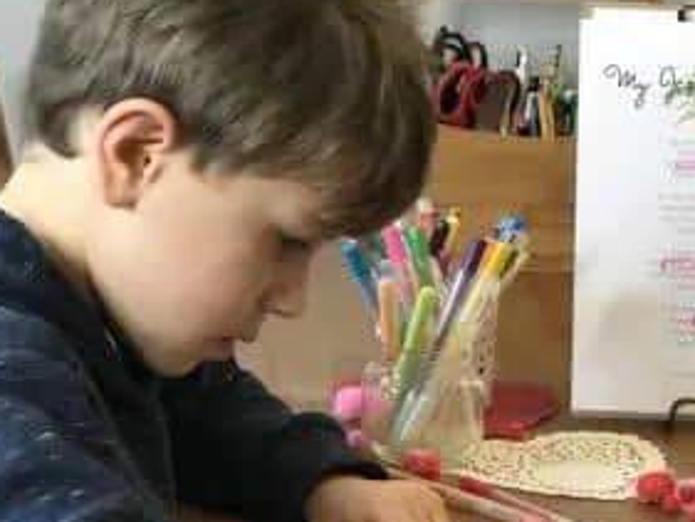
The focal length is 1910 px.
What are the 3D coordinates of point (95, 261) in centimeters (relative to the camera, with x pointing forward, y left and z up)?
(98, 13, 0)

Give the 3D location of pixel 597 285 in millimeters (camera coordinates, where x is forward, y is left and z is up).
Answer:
(1365, -179, -17)

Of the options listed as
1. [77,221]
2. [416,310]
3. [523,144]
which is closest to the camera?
[77,221]

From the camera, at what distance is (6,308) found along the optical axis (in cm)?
91

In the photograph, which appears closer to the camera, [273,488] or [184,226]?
[184,226]

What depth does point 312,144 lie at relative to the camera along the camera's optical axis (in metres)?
0.92

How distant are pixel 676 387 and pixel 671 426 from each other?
0.11 feet

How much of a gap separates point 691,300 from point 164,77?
0.56 meters

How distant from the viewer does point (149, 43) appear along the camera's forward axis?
933 millimetres

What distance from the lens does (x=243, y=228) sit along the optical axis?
0.93 metres

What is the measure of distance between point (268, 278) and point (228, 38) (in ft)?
0.41

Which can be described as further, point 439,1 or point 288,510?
point 439,1

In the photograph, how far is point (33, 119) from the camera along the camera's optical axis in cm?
102

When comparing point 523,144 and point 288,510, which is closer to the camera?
point 288,510

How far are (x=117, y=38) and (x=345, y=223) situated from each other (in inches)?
5.6

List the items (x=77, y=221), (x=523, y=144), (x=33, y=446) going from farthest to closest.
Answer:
(x=523, y=144) → (x=77, y=221) → (x=33, y=446)

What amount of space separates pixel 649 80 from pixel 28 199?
21.7 inches

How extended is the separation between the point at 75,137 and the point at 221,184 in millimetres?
102

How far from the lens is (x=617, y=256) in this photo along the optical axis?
1.37 m

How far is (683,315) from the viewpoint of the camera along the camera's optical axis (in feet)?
4.45

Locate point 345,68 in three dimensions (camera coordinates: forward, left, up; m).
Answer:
(0.92, 0.00, 0.09)

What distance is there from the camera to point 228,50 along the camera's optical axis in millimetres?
912

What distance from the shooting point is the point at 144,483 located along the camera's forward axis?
99 centimetres
